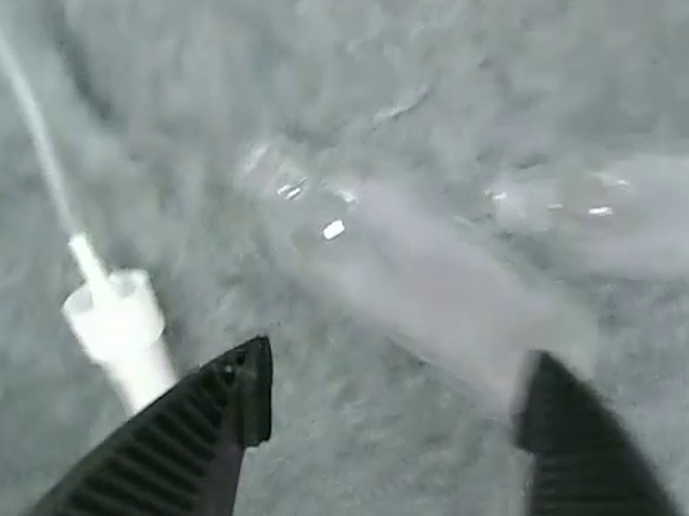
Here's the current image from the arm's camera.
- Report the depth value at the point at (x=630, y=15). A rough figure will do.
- The point at (x=630, y=15) sits about 22 cm away.
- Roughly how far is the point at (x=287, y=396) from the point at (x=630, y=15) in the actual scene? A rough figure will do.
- Close to 17 cm.
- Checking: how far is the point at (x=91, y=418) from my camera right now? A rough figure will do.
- The point at (x=91, y=418) sits about 21 cm away.
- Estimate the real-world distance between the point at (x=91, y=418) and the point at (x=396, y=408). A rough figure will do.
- Somewhere around 10 cm.
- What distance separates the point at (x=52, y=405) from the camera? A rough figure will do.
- Approximately 21 cm.
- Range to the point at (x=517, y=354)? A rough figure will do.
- It's about 24 cm away.
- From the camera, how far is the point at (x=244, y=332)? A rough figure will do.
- About 22 cm from the camera.
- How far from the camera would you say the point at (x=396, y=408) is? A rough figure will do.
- That's 23 cm.
